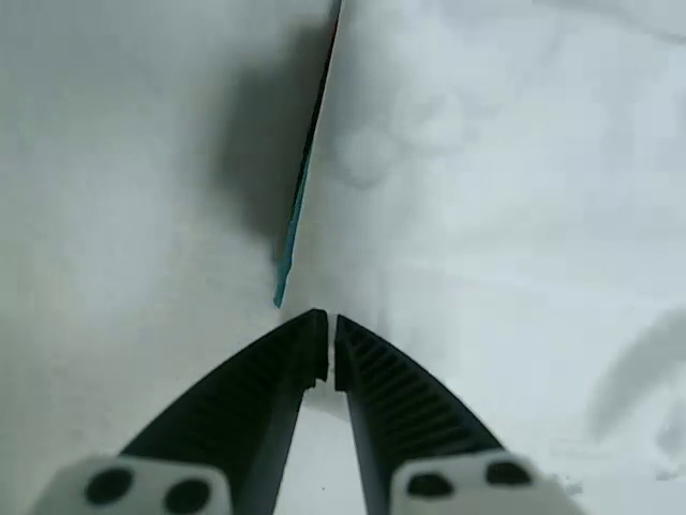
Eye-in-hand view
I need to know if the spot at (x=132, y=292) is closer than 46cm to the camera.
yes
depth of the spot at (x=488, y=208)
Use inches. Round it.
8
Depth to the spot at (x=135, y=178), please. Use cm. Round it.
21
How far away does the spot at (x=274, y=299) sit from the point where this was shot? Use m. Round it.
0.23
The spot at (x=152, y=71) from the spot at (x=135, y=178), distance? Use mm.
46
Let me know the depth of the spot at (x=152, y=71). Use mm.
206
